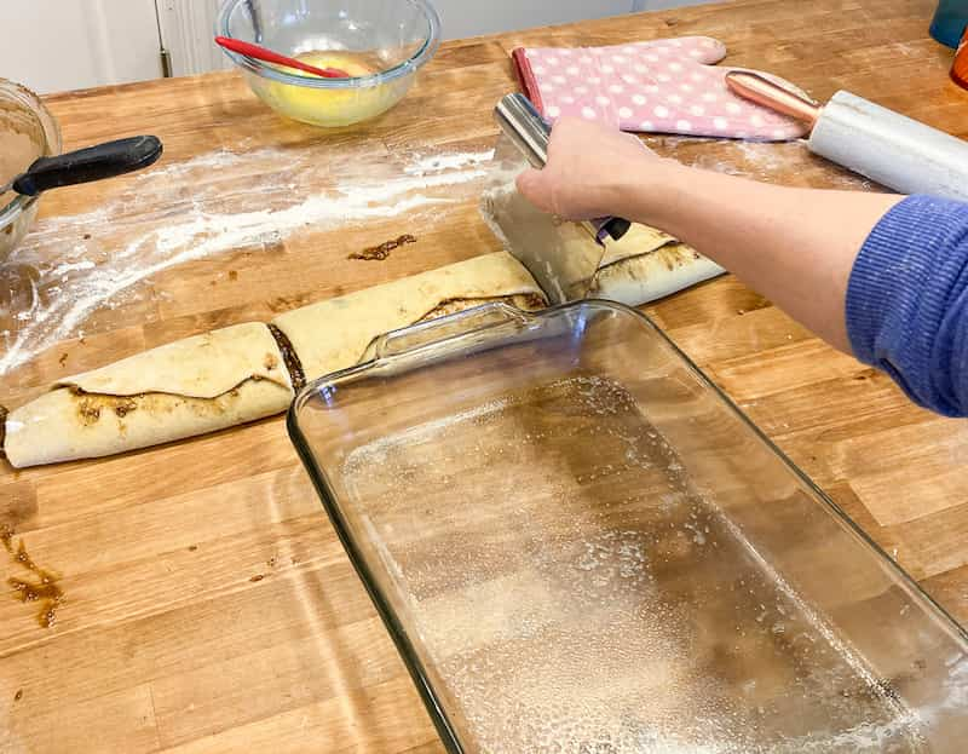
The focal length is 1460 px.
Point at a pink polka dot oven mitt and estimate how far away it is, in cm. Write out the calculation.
Pixel: (650, 90)
Edges: (517, 68), (805, 126)
Apparent size = √((805 − 517)² + (126 − 68)²) = 294 px
Actual size ≈ 25.2 cm
Distance from the camera = focal length × actual size / apparent size = 1460 × 25.2 / 294 = 125.1 cm
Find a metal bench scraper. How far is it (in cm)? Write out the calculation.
Pixel: (520, 217)
Edges: (501, 98), (576, 297)
Apparent size = √((576 − 501)² + (297 − 98)²) = 213 px
Actual size ≈ 15.5 cm
Distance from the camera = focal length × actual size / apparent size = 1460 × 15.5 / 213 = 106.2 cm
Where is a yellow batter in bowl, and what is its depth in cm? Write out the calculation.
Pixel: (334, 98)
Edges: (255, 93), (409, 86)
Apparent size = √((409 − 255)² + (93 − 86)²) = 154 px
Actual size ≈ 12.3 cm
Distance from the camera = focal length × actual size / apparent size = 1460 × 12.3 / 154 = 116.6 cm
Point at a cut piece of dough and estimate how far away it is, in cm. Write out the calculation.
Pixel: (401, 308)
Edges: (292, 341), (526, 271)
Apparent size = √((526 − 292)² + (341 − 271)²) = 244 px
Actual size ≈ 17.5 cm
Distance from the camera = focal length × actual size / apparent size = 1460 × 17.5 / 244 = 104.7 cm
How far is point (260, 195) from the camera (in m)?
1.144
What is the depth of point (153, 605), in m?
0.909
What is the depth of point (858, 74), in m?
1.346
